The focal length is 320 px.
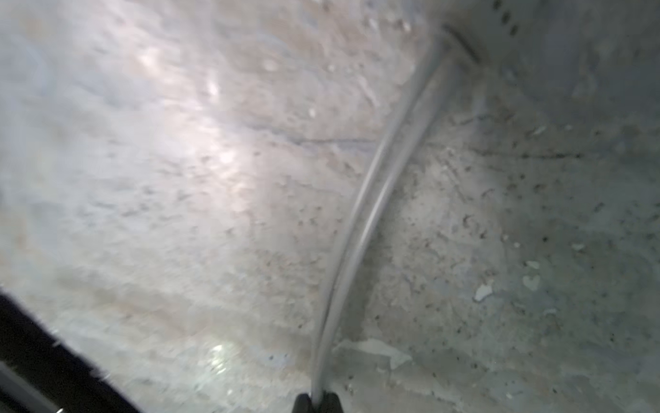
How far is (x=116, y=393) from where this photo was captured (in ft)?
0.364

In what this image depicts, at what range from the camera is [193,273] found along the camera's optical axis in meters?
0.090

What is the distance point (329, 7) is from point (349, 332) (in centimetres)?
7.9

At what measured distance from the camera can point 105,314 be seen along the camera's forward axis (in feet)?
0.313

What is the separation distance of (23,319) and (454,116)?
141mm

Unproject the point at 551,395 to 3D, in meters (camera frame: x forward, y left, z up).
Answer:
(0.105, -0.071, -0.058)

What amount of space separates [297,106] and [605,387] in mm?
124

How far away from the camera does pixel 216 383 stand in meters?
0.105

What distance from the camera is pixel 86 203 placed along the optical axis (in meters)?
0.083

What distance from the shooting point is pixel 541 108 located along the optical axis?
0.075 m

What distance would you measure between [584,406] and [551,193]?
7.5 cm

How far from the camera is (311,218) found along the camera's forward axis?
84 millimetres

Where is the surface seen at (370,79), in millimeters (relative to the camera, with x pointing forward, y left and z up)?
(73, -9, 26)

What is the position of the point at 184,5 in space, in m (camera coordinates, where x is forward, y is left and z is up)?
(0.068, 0.030, 0.039)

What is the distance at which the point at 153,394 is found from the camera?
10.7cm

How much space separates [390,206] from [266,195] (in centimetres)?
3.1

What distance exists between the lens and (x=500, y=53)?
71 mm

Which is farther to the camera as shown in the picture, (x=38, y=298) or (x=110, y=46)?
(x=38, y=298)

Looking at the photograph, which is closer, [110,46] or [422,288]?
[110,46]

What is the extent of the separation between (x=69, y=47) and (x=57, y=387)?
10.8cm
